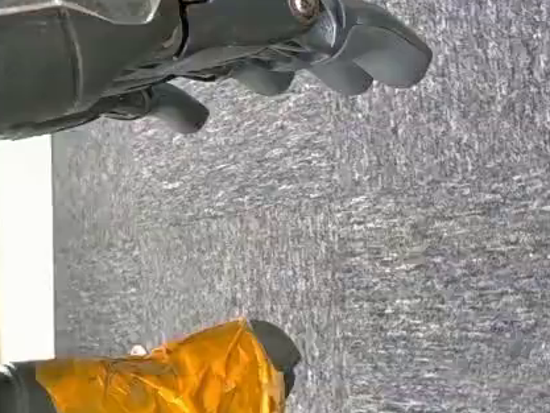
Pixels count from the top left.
The point at (373, 393) has a depth from the camera of 71.8 centimetres.
From the point at (63, 321) to the point at (162, 321) it is 40.3 centimetres.
Going straight from the point at (396, 124) to the point at (446, 160) covers 8.7 centimetres.
